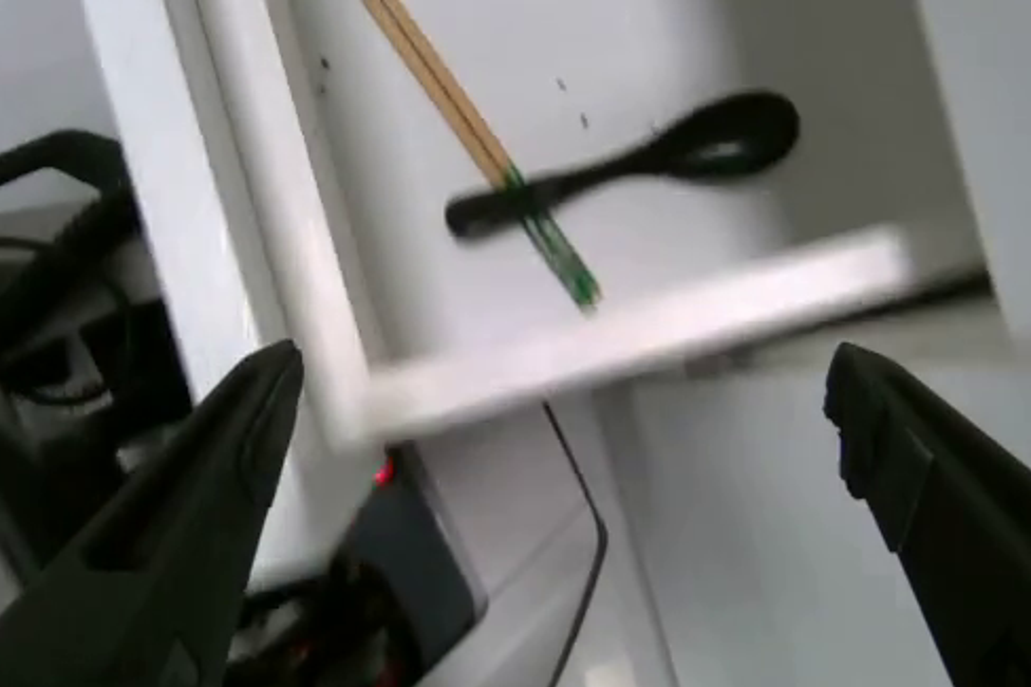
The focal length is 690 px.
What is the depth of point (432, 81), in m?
0.33
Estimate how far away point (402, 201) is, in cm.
33.6
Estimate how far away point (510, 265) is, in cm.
33.3
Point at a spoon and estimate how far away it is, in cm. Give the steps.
Location: (732, 138)
Edges: (452, 232), (796, 117)
Span in the image = sqrt((796 - 452)^2 + (232 - 117)^2) = 363 px
Actual span ≈ 17.4 cm
Distance = focal length * actual span / span in the image = 690 * 17.4 / 363 = 33.1 cm
